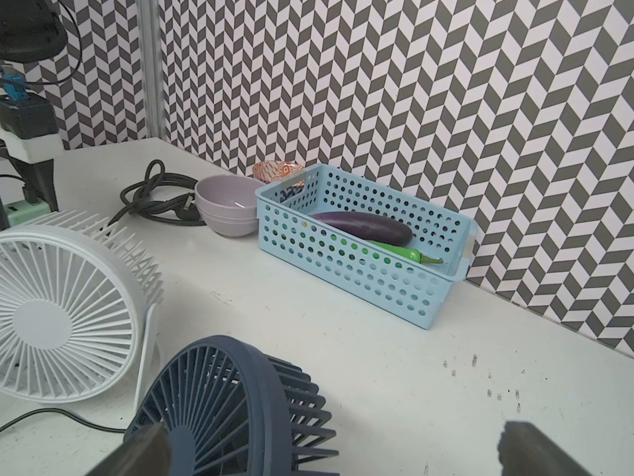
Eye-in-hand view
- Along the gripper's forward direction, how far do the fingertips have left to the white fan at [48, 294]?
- Roughly 13.5 centimetres ahead of the tips.
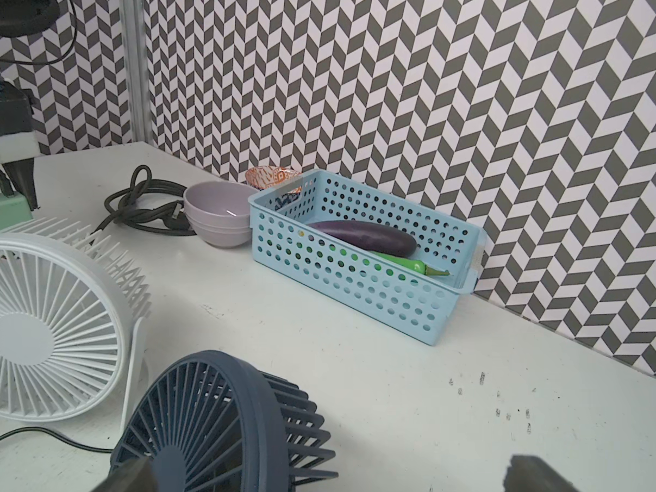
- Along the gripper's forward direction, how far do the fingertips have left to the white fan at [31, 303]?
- Roughly 13.8 centimetres ahead of the tips.
